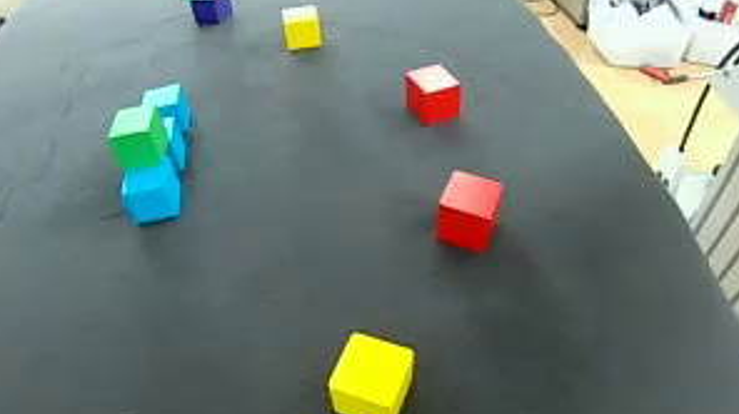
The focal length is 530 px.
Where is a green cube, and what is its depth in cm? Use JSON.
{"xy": [136, 135], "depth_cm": 30.5}
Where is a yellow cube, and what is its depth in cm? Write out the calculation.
Position in the image: (368, 385)
Opposite edges: (335, 368), (406, 392)
Span in pixels = sqrt((406 - 335)^2 + (392 - 368)^2) = 75 px
Physical span ≈ 3.3 cm
Distance from the camera = focal length * physical span / span in pixels = 530 * 3.3 / 75 = 23.3 cm
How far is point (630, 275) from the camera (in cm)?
27.7
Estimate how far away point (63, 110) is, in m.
0.443
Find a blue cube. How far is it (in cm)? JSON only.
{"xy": [153, 190], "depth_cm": 31.8}
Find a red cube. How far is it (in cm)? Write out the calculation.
Position in the image: (468, 205)
Opposite edges: (459, 244), (477, 177)
Span in pixels = sqrt((477 - 459)^2 + (244 - 177)^2) = 69 px
Physical span ≈ 4.0 cm
Distance from the camera = focal length * physical span / span in pixels = 530 * 4.0 / 69 = 30.7 cm
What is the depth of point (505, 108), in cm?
37.2
